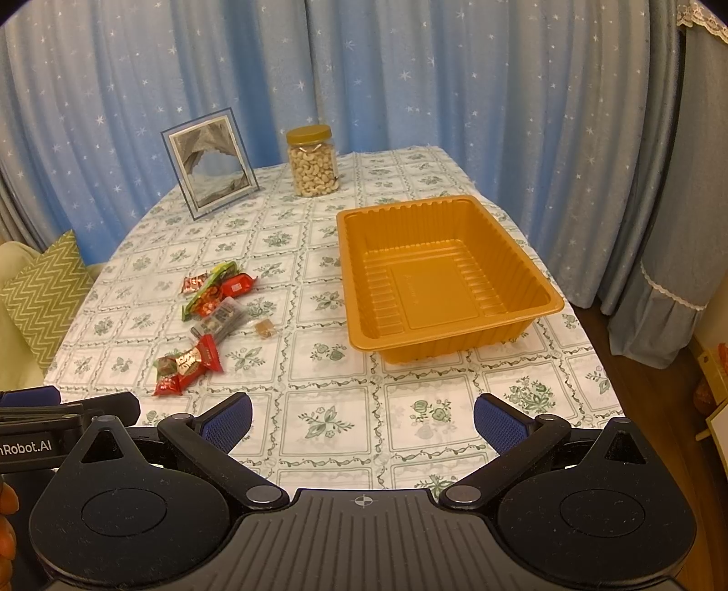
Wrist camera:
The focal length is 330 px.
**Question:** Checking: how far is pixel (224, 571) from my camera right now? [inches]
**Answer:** 1.4

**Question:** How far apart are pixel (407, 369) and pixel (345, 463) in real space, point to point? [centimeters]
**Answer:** 11.6

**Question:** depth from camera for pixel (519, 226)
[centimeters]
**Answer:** 104.3

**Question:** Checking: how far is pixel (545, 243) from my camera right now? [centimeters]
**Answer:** 121.7

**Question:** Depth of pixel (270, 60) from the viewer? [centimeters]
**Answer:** 66.5

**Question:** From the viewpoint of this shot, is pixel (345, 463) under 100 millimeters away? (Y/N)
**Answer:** N

